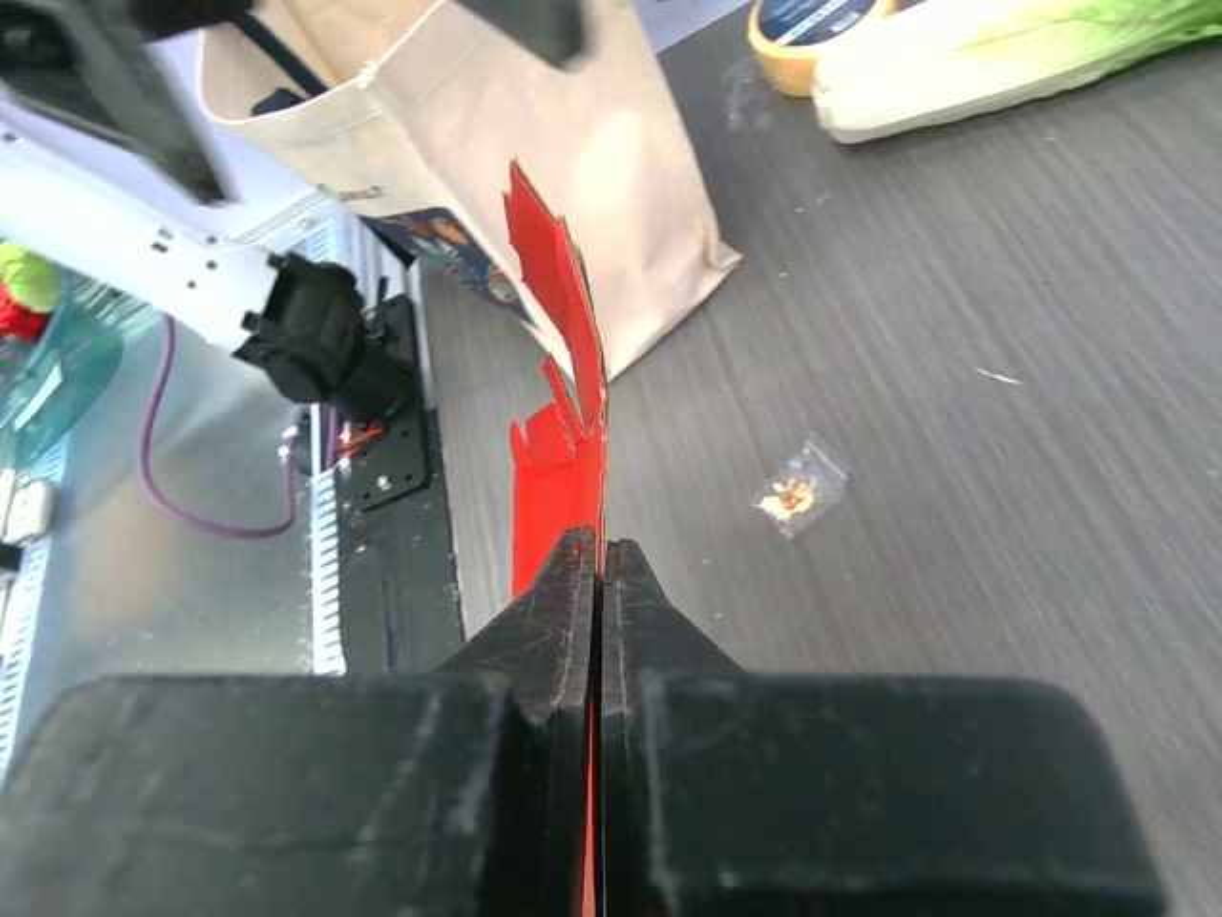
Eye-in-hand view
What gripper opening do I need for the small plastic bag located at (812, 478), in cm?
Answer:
Around 3.6 centimeters across.
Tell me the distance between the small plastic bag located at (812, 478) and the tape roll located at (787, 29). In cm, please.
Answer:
About 35.0 centimeters apart.
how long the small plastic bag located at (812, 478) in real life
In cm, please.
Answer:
Around 5.2 centimeters long.
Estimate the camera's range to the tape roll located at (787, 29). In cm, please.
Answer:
Around 55.7 centimeters.
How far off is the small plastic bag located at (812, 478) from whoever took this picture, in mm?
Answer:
Approximately 454 millimeters.
